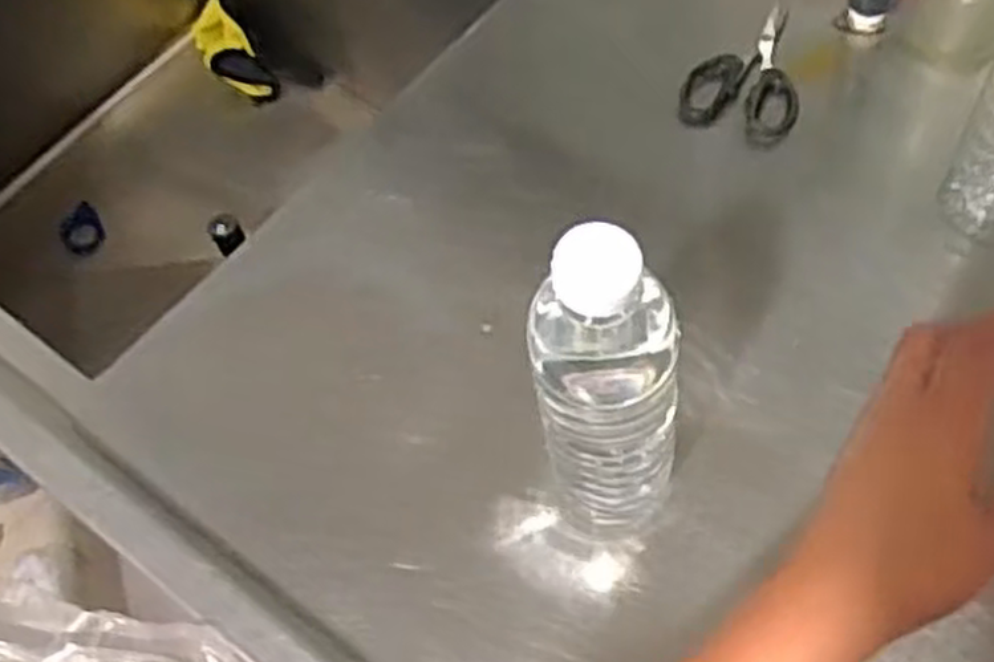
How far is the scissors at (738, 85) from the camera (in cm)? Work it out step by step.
Edges: (772, 7), (772, 147)
Actual size across the line of sight ≈ 8.9 cm
Size in the image = 147 - 7 = 140 px
Focal length ≈ 1030 px
Distance from the camera = focal length × actual size / size in the image = 1030 × 8.9 / 140 = 65.5 cm
